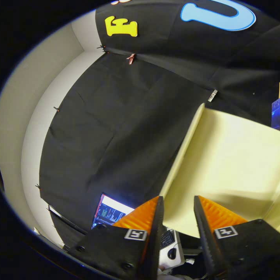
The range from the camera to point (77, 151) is 98.2 centimetres.
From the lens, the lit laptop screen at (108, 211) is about 68.9 centimetres away.
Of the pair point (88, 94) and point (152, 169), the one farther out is point (88, 94).
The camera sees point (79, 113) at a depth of 102.0 centimetres.
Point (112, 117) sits 94.2 centimetres from the camera.
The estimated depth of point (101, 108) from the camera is 97.4 centimetres.
